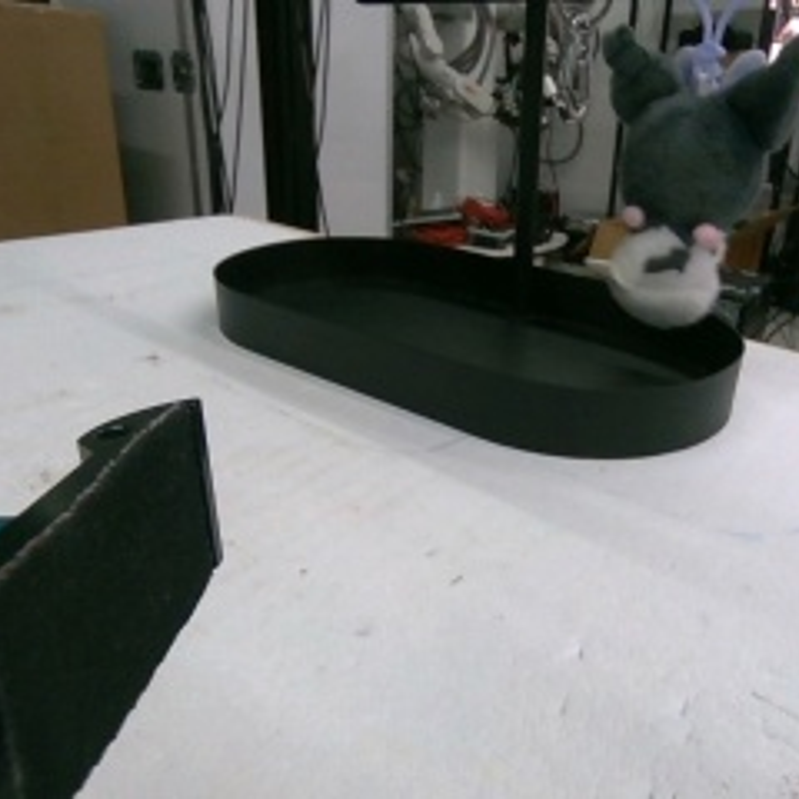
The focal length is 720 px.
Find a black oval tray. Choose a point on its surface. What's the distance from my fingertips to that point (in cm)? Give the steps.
Where the fingertips would meet: at (535, 453), depth ≈ 11.2 cm
Black oval tray: at (501, 377), depth ≈ 27.7 cm
Ahead = object depth - fingertip depth = 27.7 - 11.2 = 16.5 cm
Right of the fingertips ≈ 0.0 cm
Down from the fingertips ≈ -1.7 cm
Distance = √(ahead² + right² + down²) = √(16.5² + 0.0² + (-1.7)²) = 16.6 cm
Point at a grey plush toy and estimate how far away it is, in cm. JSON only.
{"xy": [700, 141], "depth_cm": 30.8}
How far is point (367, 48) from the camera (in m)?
2.56
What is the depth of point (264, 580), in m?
0.20
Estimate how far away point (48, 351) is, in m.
0.35
